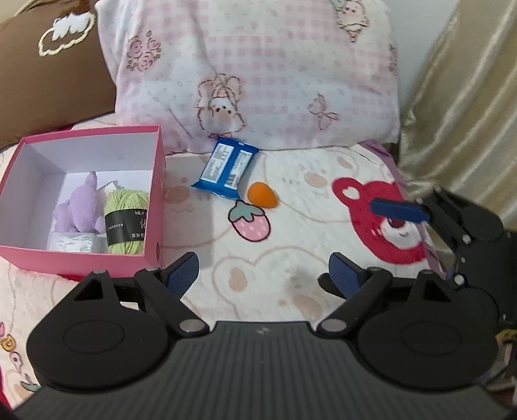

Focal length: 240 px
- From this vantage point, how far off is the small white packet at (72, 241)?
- 283 mm
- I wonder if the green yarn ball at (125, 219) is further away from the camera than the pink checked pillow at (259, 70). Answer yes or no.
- no
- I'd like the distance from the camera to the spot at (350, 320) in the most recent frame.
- 59 mm
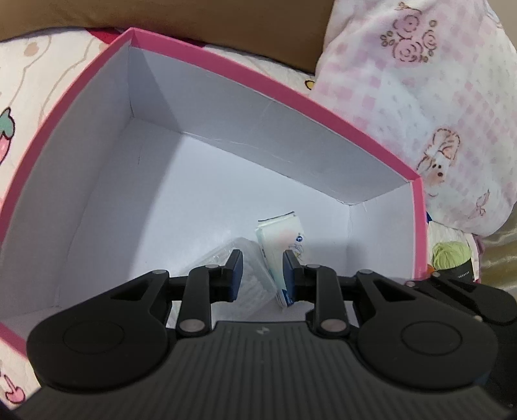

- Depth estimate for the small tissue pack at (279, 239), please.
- 215 mm
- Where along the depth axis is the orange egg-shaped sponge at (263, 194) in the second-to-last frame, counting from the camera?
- 399 mm
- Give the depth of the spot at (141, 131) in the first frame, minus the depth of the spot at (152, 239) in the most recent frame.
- 142 mm
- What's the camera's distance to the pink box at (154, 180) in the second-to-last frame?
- 293 mm
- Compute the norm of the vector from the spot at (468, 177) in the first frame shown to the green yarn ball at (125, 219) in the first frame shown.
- 843 mm
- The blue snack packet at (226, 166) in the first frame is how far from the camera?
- 422 mm
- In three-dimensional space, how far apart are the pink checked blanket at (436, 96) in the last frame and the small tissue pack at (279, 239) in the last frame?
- 261 mm
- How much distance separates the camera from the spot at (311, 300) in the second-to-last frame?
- 334 mm
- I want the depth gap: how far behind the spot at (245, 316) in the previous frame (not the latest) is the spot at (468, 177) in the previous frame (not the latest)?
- 224 mm
